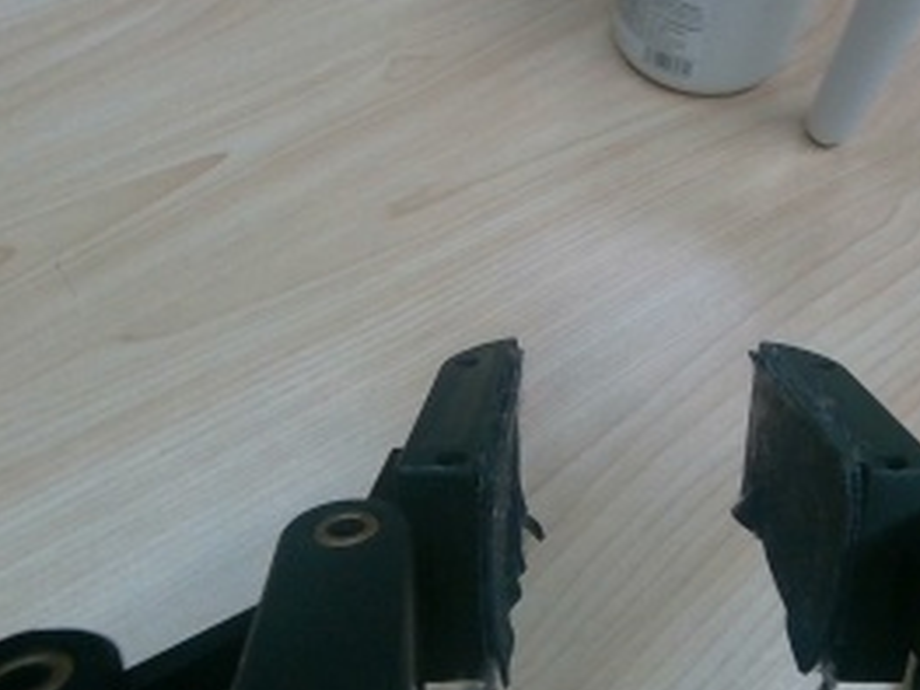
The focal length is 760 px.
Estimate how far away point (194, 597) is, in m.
0.196
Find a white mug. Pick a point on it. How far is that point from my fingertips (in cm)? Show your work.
Where the fingertips would meet: at (631, 432), depth ~ 11.4 cm
White mug: at (711, 15), depth ~ 25.2 cm
Ahead = object depth - fingertip depth = 25.2 - 11.4 = 13.8 cm
Right of the fingertips ~ 3.9 cm
Down from the fingertips ~ -13.0 cm
Total distance = sqrt(ahead**2 + right**2 + down**2) = sqrt(13.8**2 + 3.9**2 + (-13.0)**2) = 19.4 cm
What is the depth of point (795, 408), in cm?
9.1
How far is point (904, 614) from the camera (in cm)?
7.9
